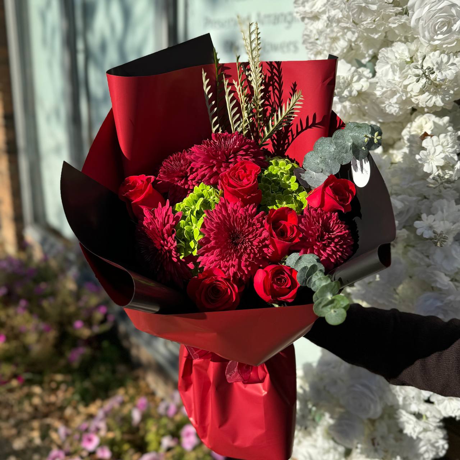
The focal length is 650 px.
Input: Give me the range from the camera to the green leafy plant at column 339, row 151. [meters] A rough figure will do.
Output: From the viewpoint of this photo, the green leafy plant at column 339, row 151 is 0.88 metres away.
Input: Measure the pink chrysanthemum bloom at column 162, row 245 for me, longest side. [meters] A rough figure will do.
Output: The longest measurement of the pink chrysanthemum bloom at column 162, row 245 is around 0.11 metres.
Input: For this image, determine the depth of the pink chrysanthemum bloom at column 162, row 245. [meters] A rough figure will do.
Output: Relative to the camera, the pink chrysanthemum bloom at column 162, row 245 sits at a depth of 0.89 metres.
